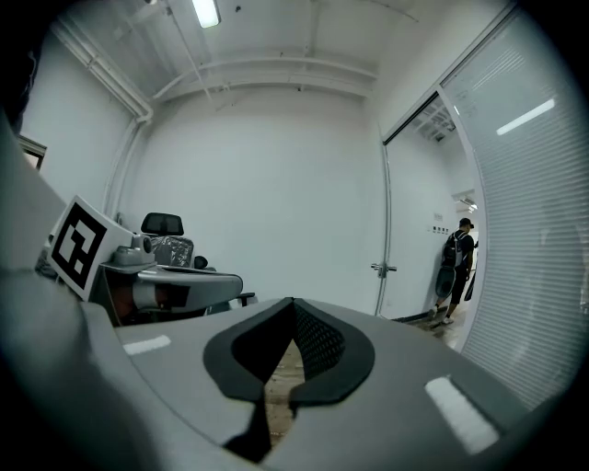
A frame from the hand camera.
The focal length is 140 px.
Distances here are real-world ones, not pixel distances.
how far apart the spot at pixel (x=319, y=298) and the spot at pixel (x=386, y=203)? Approximately 1.22 m
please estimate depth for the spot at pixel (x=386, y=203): Approximately 1.24 m
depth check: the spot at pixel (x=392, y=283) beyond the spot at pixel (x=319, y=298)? No
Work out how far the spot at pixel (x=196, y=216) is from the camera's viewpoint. Approximately 1.41 m
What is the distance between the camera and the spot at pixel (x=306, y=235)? Approximately 1.45 m
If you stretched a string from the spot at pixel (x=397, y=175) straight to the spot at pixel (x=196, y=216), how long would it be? Approximately 2.19 m
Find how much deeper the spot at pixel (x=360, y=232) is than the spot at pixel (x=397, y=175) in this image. Approximately 0.34 m
